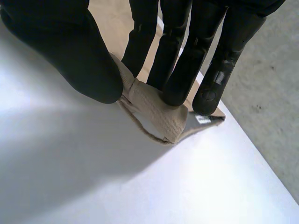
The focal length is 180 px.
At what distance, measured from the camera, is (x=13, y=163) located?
20.5cm

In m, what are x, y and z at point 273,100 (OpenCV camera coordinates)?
(0.360, -0.027, 0.522)

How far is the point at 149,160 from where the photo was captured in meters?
0.31

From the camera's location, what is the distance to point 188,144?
1.278 feet

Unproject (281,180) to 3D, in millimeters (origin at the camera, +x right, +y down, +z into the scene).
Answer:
(382, 202, 523)

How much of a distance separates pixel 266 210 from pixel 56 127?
471 millimetres

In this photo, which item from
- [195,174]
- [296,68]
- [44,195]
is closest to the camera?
[44,195]

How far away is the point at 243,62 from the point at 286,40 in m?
0.12

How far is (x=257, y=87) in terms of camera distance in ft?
1.78

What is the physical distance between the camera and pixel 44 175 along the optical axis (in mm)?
215

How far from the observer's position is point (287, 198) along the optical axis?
0.49m

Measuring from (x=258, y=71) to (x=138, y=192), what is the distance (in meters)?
0.49

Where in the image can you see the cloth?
(154, 105)

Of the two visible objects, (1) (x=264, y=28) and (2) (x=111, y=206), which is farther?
(1) (x=264, y=28)

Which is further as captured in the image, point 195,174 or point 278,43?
point 278,43

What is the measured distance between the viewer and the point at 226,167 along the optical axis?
16.32 inches

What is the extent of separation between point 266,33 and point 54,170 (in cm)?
61.5

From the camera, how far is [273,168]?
531mm
